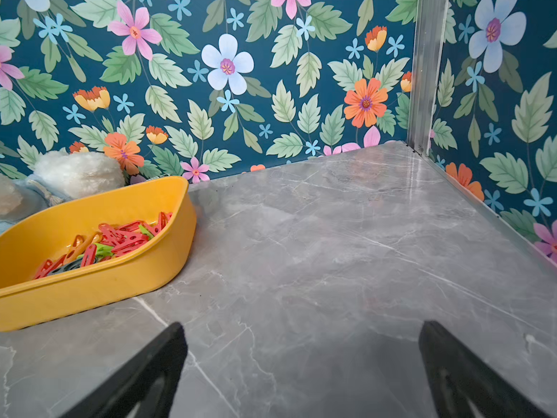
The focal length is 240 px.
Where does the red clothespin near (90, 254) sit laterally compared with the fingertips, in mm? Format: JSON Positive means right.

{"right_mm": -276}

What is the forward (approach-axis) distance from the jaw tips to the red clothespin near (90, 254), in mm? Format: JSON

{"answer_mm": 187}

